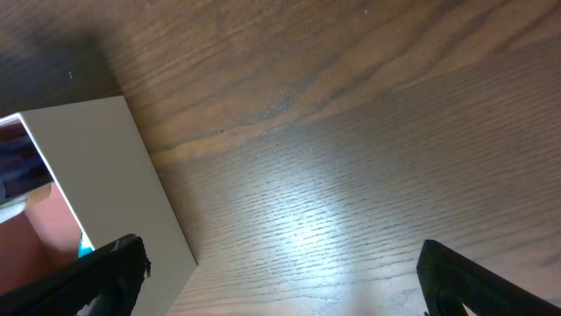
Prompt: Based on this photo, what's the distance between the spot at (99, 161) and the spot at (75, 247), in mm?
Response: I get 178 mm.

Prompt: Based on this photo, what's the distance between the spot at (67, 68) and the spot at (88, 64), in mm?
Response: I get 24 mm.

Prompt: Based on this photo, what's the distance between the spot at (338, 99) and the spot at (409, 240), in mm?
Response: I get 140 mm.

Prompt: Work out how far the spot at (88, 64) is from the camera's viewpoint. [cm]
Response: 25.4 cm, roughly.

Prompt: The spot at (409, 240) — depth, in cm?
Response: Estimated at 25.0 cm.

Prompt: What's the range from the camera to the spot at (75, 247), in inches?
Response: Roughly 12.8 in.

